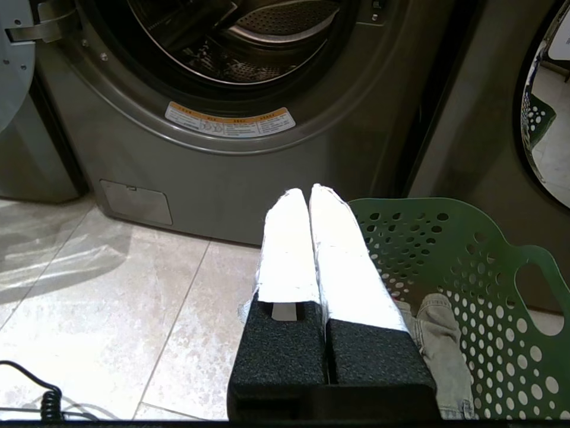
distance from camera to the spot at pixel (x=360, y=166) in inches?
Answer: Somewhere near 28.5 in.
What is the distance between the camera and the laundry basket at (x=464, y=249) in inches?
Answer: Its depth is about 27.0 in.
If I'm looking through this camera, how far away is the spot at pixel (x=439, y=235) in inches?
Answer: I'd estimate 27.7 in.
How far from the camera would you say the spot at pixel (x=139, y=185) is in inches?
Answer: Looks like 33.4 in.
